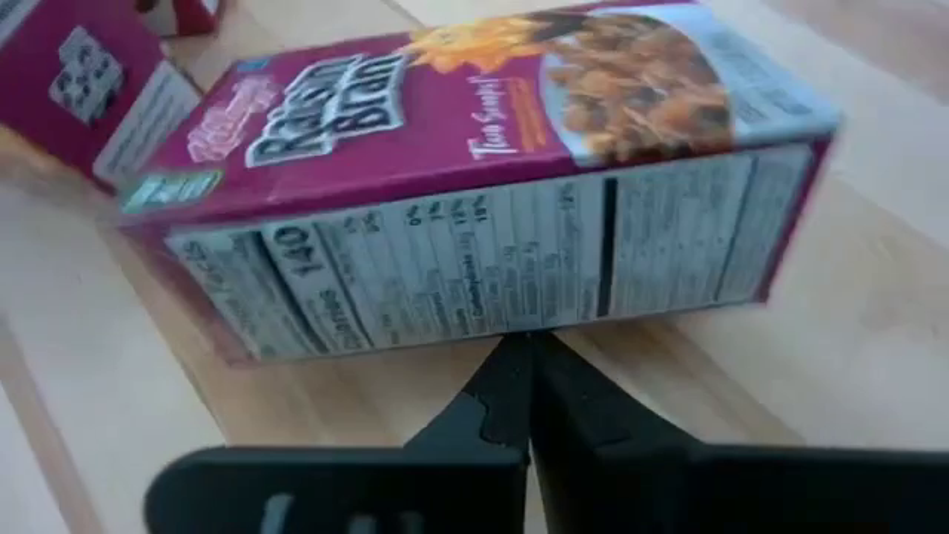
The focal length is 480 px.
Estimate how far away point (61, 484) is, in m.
0.122
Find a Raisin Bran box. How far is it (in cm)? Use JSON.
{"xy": [531, 171], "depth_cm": 7.5}
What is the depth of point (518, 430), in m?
0.063
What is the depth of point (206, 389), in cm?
13.0
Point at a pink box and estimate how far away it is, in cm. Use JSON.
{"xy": [97, 95], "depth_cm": 11.8}
